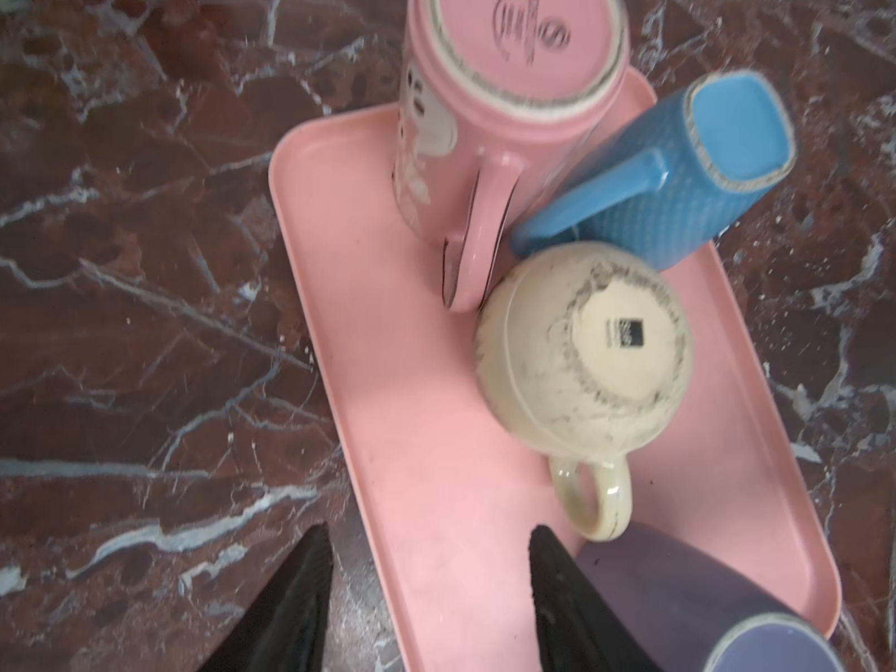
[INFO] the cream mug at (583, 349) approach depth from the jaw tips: 7.0 centimeters
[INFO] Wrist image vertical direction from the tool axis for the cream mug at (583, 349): up
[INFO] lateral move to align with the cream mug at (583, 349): right 6.1 centimeters
